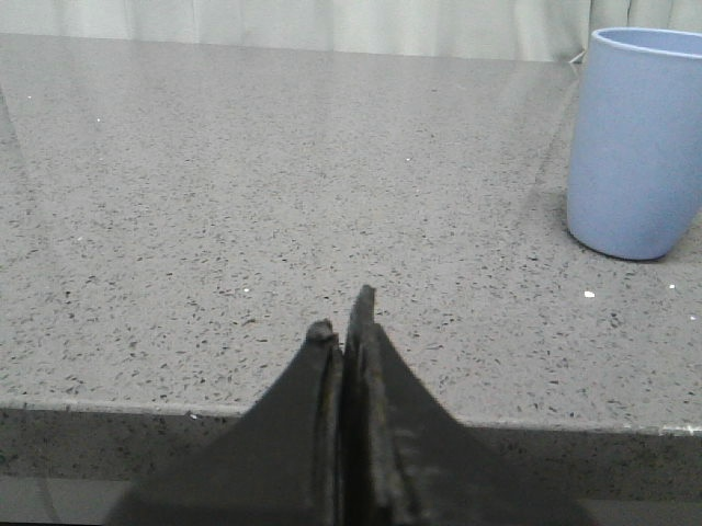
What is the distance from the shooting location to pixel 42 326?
0.22 metres

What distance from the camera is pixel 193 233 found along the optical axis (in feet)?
0.95

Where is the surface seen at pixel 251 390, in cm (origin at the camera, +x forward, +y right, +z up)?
(19.3, -3.6, -5.4)

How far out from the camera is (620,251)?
0.927ft

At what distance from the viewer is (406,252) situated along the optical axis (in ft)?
0.92

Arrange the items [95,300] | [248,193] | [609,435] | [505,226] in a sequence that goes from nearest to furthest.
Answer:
1. [609,435]
2. [95,300]
3. [505,226]
4. [248,193]

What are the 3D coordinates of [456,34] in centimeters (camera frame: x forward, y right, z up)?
(73.1, 14.2, 27.6)

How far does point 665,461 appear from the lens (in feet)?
0.62

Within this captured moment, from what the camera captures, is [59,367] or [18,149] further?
[18,149]

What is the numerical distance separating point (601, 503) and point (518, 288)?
0.10 meters

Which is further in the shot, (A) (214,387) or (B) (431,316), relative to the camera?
(B) (431,316)

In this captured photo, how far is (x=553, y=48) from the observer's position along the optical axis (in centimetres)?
73.9

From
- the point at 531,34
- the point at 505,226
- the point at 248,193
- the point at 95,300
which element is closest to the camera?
the point at 95,300

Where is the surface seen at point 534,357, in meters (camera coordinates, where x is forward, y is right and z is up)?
(0.214, 0.073, -0.047)

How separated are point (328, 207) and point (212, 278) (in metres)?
0.10

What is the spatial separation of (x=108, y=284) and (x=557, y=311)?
8.00 inches

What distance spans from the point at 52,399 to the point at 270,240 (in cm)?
12.8

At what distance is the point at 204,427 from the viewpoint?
0.607 feet

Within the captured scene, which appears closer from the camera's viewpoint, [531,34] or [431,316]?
[431,316]

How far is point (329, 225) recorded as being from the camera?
0.996 ft

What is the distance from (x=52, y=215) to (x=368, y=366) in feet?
0.89

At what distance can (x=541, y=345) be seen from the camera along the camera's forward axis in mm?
221

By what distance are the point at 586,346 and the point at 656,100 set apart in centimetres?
11.1
